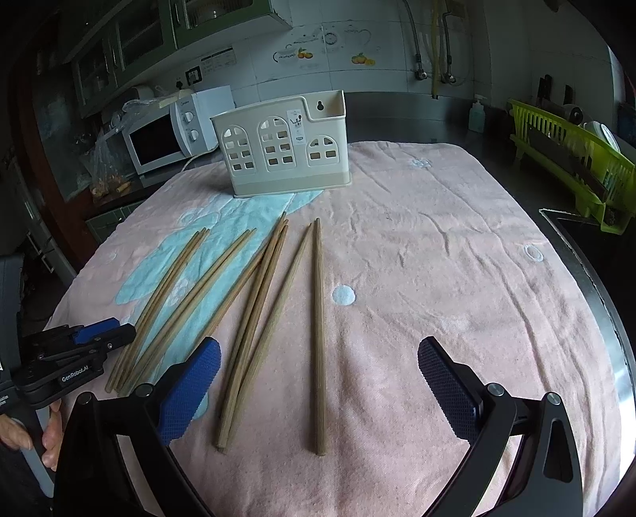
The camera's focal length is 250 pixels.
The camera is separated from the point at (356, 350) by 0.165 meters.
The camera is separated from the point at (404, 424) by 0.122 meters.
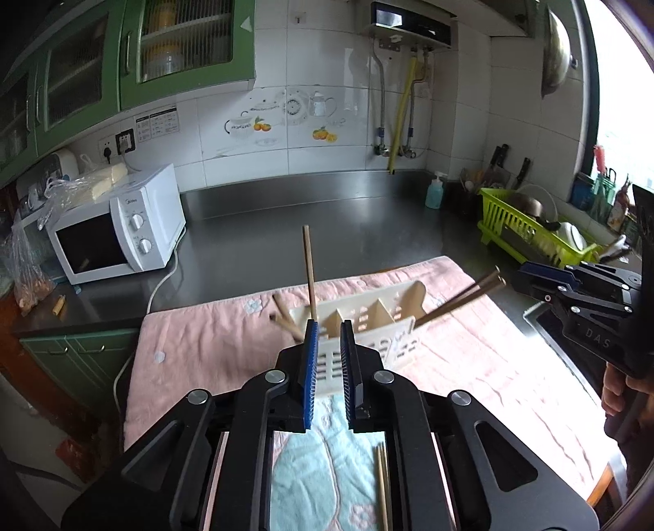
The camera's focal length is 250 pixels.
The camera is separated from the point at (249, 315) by 0.483 meters.
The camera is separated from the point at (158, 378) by 0.337 meters.
